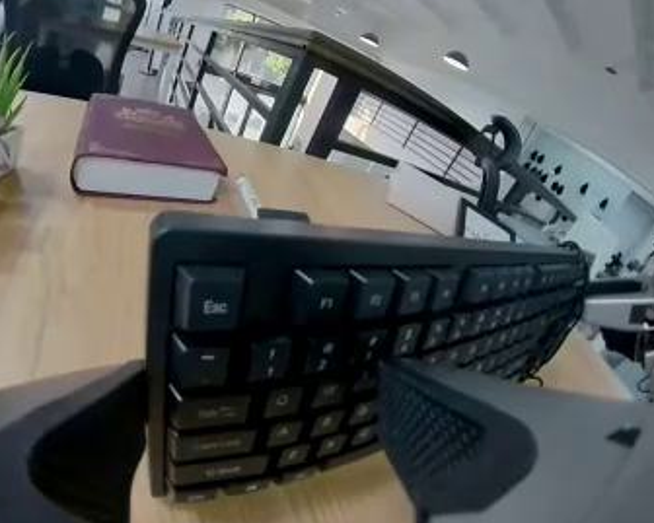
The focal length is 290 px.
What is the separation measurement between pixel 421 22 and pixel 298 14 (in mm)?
2751

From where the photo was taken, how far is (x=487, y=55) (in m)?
4.705

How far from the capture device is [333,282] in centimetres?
7.9

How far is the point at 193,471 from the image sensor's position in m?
0.077

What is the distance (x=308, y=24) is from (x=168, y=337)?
7709mm

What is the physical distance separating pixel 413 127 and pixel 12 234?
22.239ft

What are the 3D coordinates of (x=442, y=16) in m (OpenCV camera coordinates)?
(2.562, -4.691, 4.616)

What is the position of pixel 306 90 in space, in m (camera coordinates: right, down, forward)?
(-0.036, -0.409, 0.630)

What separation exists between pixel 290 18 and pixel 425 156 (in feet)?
14.501

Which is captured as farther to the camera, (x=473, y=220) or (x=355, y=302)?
(x=473, y=220)

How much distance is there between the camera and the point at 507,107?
4821mm

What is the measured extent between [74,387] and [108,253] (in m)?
0.181

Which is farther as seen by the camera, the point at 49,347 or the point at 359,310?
the point at 49,347

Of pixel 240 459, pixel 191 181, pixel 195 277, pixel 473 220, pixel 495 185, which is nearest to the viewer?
pixel 195 277

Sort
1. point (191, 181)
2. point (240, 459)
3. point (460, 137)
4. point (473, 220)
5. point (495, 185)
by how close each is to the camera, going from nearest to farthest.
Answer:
point (240, 459), point (191, 181), point (473, 220), point (495, 185), point (460, 137)

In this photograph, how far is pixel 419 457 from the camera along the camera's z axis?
7.5 centimetres

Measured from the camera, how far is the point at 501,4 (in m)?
3.530

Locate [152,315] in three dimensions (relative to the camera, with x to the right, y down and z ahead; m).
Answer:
(-0.040, 0.014, 0.062)

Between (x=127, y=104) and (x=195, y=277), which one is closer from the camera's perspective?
(x=195, y=277)

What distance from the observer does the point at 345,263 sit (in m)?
0.083

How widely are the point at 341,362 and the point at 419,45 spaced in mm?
7765

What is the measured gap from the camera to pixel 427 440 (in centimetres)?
7.3

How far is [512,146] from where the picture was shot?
0.804m
